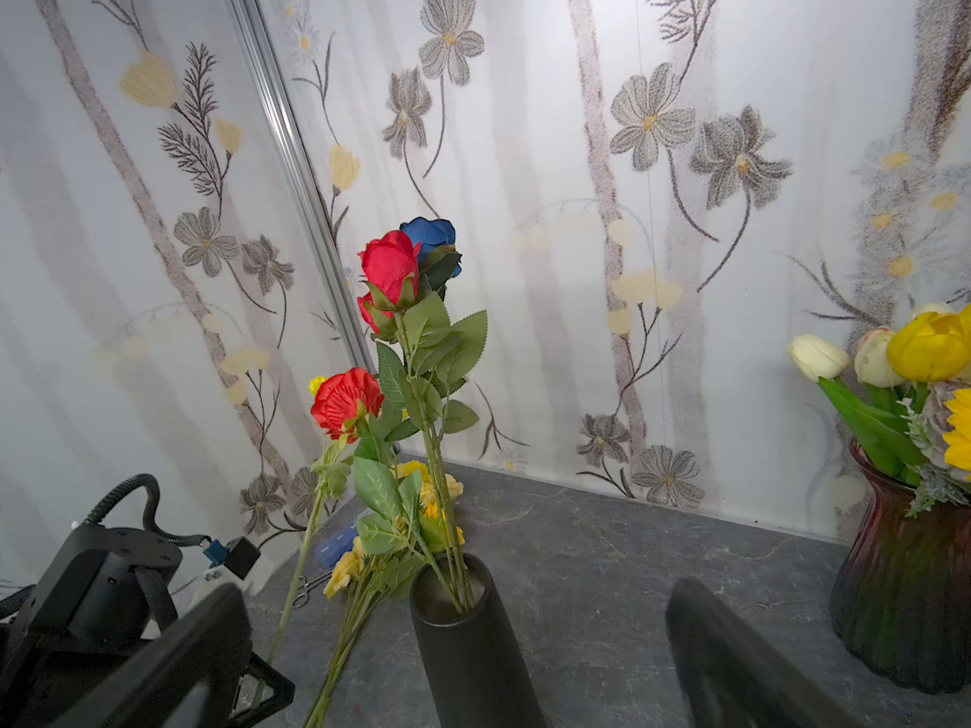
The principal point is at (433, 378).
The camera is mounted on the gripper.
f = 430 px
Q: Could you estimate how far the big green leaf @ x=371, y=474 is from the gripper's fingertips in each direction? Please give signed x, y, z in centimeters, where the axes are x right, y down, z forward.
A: (-7.3, 4.2, 30.1)
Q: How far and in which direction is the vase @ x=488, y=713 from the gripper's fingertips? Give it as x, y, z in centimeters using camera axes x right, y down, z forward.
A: (3.2, 21.4, 25.5)
